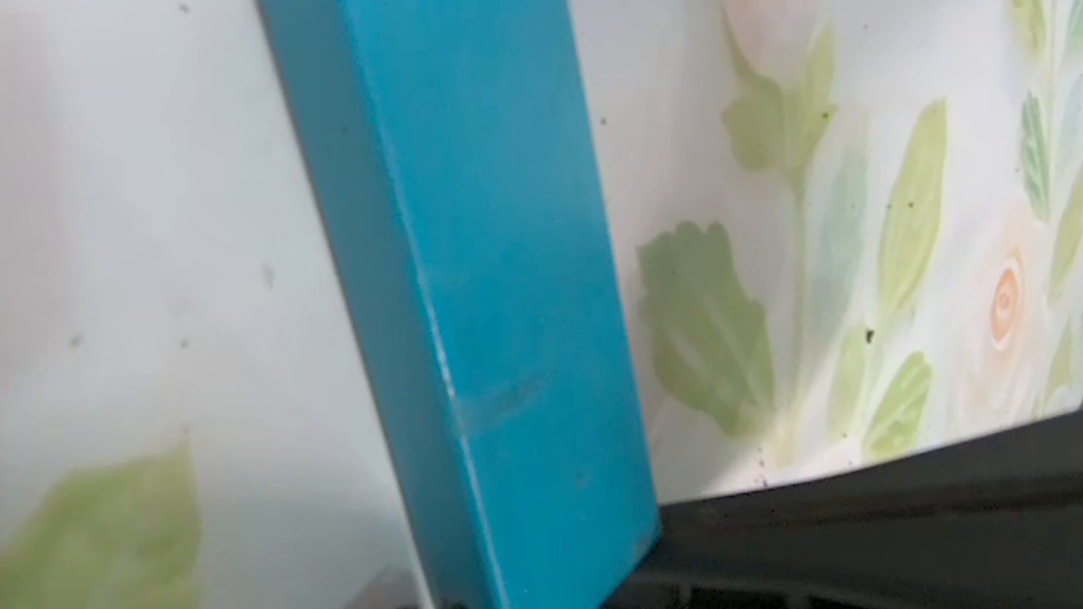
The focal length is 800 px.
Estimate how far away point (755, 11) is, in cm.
13.7
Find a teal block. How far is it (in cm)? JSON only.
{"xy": [455, 207], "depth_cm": 8.0}
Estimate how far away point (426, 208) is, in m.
0.077
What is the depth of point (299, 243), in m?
0.086
